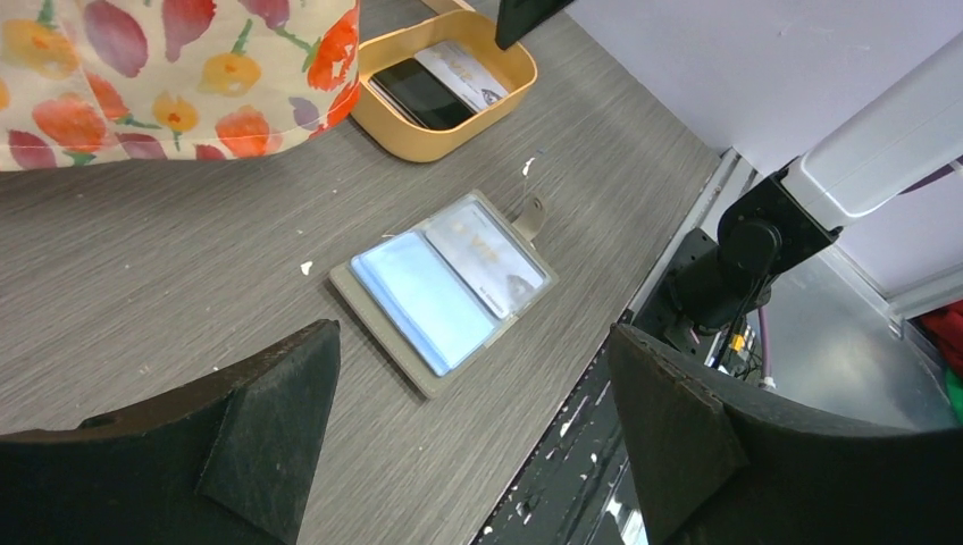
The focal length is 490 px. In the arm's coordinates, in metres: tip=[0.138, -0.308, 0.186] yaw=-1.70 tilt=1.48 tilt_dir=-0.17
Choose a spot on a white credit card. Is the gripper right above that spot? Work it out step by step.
White credit card: at (446, 59)
Going straight down, the gripper lands at: (351, 461)
Gap right in the image ~ 0.028 m
Gap up in the image ~ 0.361 m
Image right, in the arm's axes = (cos(yaw), sin(yaw)) = (cos(-1.70), sin(-1.70)) = (-0.129, -0.992)
Image up, in the arm's axes = (-sin(yaw), cos(yaw)) = (0.992, -0.129)
Move = gap right * image right + gap up * image up = 0.028 * (-0.129, -0.992) + 0.361 * (0.992, -0.129) = (0.354, -0.074) m
Goal = tip + move = (0.138, -0.308) + (0.354, -0.074) = (0.492, -0.382) m
Distance to move = sqrt(0.354**2 + (-0.074)**2) = 0.362 m
Lined up (within 0.02 m)? 0.362 >= 0.02, so no
